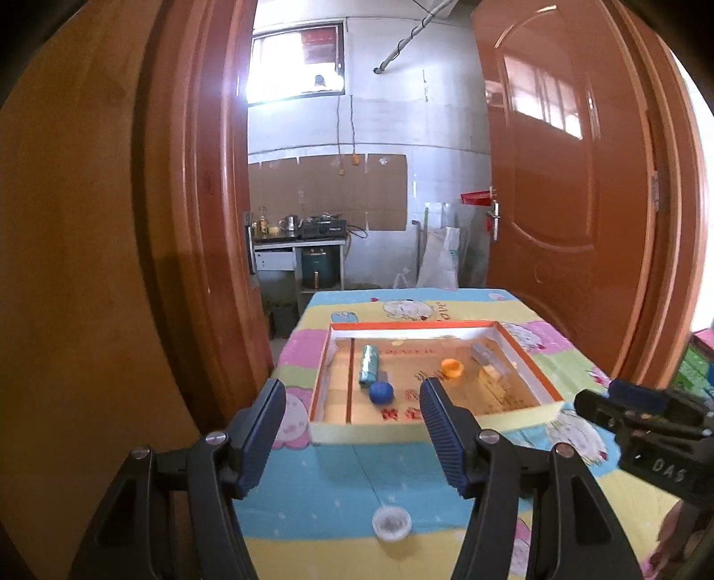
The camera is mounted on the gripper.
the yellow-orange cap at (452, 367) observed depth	14 inches
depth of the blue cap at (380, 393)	12 inches
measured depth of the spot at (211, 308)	10 inches
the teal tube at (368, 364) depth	15 inches
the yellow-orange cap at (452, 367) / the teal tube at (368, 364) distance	5 inches
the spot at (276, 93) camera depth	70 inches
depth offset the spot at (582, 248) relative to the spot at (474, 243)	-45 inches
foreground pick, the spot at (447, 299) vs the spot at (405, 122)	the spot at (447, 299)
